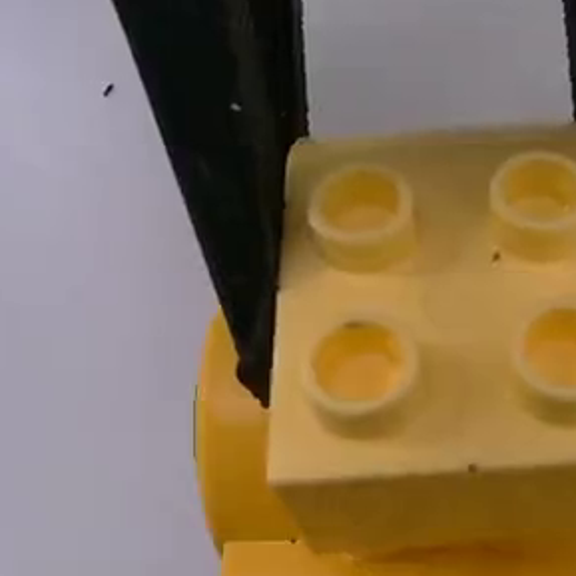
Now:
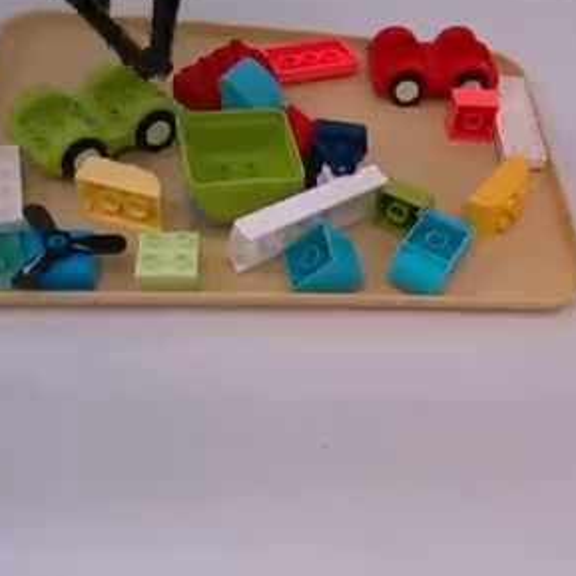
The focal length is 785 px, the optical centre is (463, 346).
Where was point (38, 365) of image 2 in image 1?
out of view
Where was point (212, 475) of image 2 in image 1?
out of view
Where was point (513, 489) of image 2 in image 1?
out of view
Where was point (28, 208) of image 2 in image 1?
out of view
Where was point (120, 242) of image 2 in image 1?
out of view
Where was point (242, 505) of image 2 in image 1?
out of view
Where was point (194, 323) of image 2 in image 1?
out of view
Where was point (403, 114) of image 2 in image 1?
out of view
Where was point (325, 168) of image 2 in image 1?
out of view
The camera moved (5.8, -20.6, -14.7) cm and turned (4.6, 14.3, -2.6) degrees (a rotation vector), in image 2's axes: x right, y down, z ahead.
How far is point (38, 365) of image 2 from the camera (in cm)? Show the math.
In image 1: out of view, so can't triangulate
Depth ≈ 39.6 cm
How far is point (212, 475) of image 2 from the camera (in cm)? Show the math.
In image 1: out of view, so can't triangulate
Depth ≈ 37.8 cm
